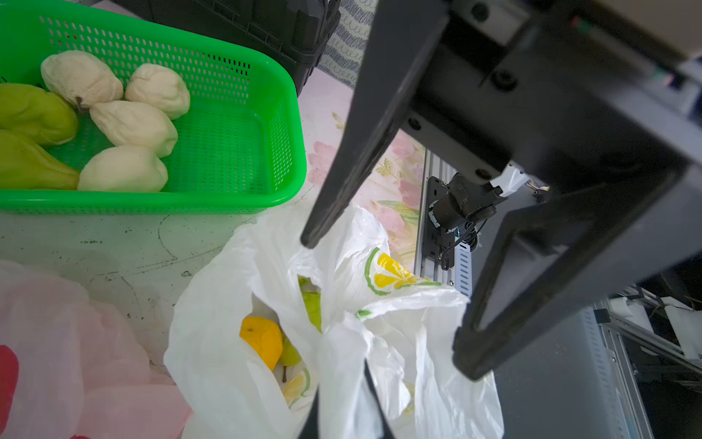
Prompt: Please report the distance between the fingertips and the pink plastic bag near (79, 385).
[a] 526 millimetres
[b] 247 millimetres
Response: b

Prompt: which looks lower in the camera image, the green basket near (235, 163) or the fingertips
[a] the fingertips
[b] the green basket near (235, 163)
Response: a

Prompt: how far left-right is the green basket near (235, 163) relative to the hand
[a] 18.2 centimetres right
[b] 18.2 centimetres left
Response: b

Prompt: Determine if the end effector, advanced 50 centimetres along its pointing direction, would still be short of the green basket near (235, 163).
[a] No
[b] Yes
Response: a

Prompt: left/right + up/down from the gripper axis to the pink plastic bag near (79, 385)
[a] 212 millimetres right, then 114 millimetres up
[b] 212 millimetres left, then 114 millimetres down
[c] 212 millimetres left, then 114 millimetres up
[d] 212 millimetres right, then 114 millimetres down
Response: b

